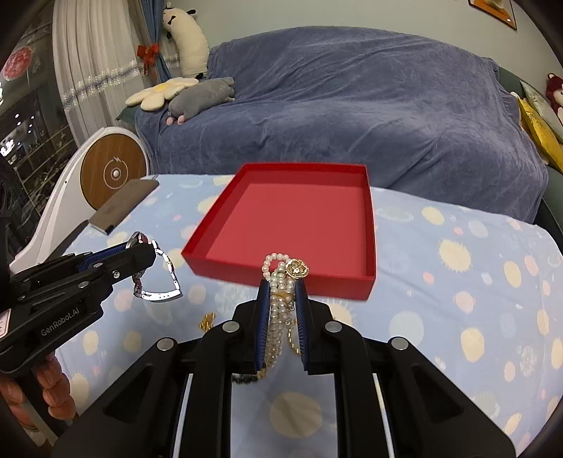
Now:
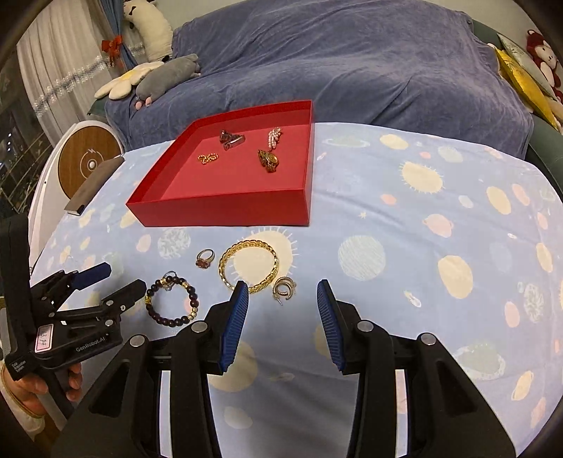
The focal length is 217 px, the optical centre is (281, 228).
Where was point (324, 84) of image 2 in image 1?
[361, 132]
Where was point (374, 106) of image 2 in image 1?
[405, 160]
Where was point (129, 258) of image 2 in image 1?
[179, 307]
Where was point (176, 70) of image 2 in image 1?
[211, 91]
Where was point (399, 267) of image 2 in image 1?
[433, 338]
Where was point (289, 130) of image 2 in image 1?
[340, 190]
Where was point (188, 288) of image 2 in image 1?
hidden
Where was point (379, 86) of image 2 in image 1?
[412, 140]
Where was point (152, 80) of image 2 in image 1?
[187, 98]
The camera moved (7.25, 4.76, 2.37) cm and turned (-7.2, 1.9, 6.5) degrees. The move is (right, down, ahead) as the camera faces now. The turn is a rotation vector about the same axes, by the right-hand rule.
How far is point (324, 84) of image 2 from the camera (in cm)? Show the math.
In image 1: (361, 132)
Lens distortion: too large to triangulate
Depth by eye: about 63.1 cm
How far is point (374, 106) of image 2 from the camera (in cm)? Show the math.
In image 1: (405, 160)
Lens distortion: too large to triangulate
Depth by eye: about 62.0 cm
